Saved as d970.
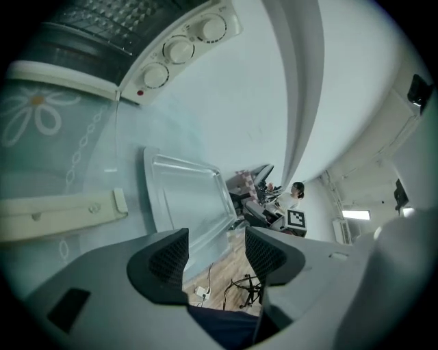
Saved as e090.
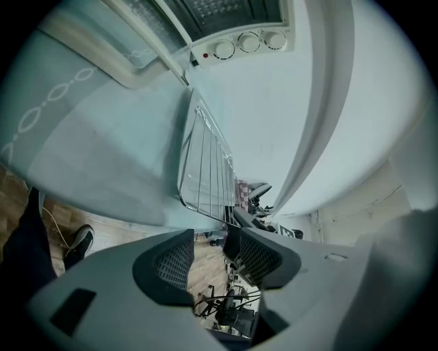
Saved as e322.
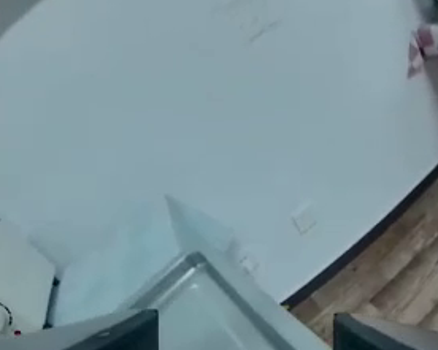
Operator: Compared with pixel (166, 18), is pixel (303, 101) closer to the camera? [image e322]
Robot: Nope
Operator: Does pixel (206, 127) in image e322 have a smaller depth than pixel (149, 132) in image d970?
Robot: Nope
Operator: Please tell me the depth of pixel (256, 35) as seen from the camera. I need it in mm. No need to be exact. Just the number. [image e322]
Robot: 584
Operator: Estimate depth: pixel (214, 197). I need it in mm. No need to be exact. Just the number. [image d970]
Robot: 335
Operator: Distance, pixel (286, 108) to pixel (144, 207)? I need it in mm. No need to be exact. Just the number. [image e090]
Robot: 842
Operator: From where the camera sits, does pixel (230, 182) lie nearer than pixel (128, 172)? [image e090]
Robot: Nope
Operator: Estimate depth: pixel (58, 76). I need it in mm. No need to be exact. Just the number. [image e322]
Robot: 521
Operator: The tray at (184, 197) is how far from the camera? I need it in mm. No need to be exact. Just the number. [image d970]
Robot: 225
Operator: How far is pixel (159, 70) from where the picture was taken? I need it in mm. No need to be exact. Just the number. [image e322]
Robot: 564
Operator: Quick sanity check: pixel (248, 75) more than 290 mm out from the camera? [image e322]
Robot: Yep
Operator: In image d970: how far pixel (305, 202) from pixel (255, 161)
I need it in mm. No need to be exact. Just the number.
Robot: 3454
